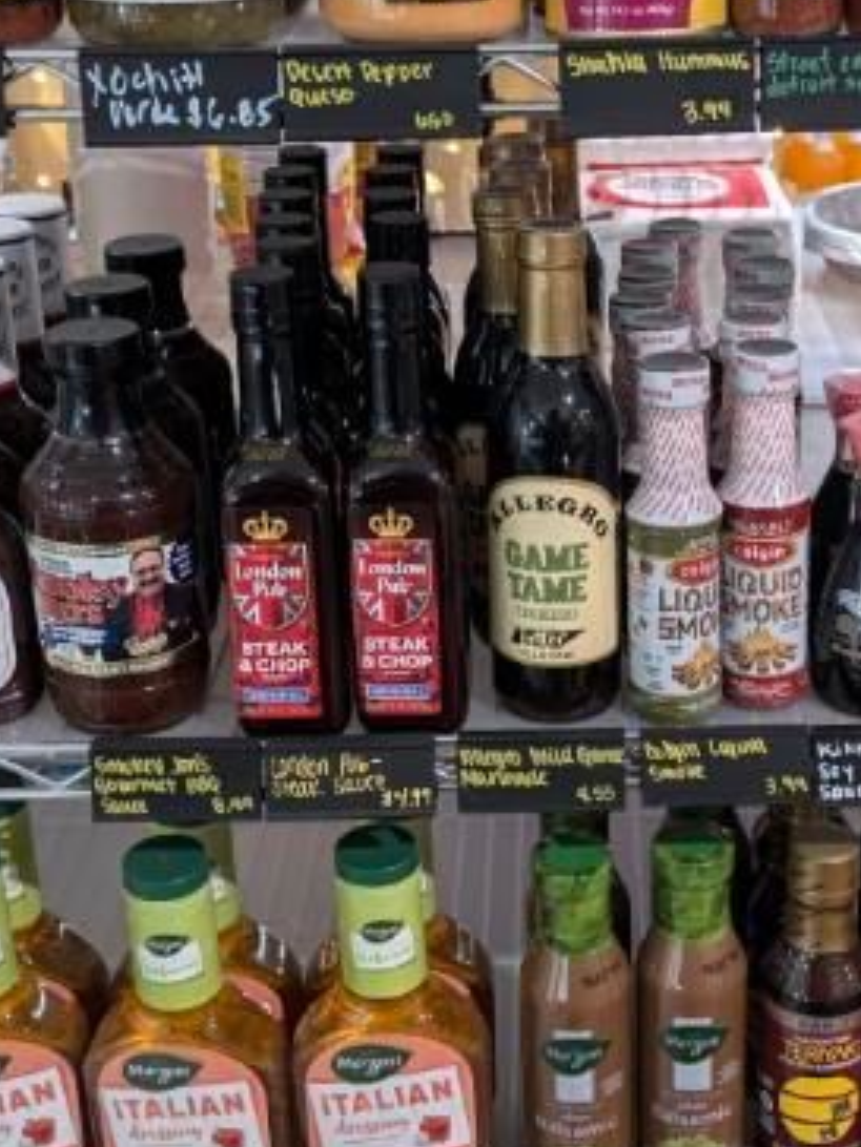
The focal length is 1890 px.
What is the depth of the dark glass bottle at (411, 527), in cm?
127.9
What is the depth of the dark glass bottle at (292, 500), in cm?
129.7
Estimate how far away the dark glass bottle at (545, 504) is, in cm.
129.0
